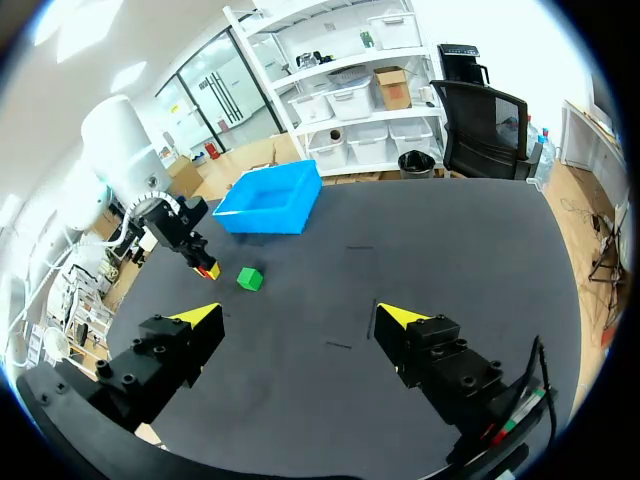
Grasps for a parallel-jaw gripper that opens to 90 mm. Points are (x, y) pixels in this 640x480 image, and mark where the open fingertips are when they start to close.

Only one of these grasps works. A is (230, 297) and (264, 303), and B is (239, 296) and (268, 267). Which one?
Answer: B

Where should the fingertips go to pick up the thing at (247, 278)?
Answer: [[243, 297], [259, 266]]

